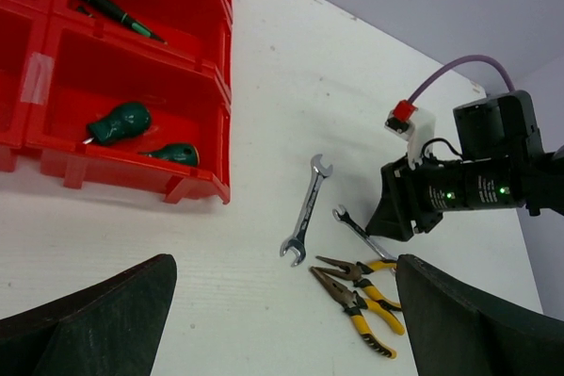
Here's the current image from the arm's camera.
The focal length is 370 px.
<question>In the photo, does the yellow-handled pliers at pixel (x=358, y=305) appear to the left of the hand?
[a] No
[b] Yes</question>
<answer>[a]</answer>
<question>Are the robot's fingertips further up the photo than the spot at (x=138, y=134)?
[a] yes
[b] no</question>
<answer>[b]</answer>
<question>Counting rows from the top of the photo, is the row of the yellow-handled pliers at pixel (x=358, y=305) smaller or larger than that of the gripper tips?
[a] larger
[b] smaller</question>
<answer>[a]</answer>
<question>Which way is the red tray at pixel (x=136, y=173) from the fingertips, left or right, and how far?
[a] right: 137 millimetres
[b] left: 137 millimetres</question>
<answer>[b]</answer>
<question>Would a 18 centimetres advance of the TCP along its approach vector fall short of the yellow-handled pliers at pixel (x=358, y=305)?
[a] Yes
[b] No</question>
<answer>[b]</answer>
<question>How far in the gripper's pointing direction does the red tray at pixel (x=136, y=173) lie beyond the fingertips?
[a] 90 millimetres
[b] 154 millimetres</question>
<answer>[b]</answer>
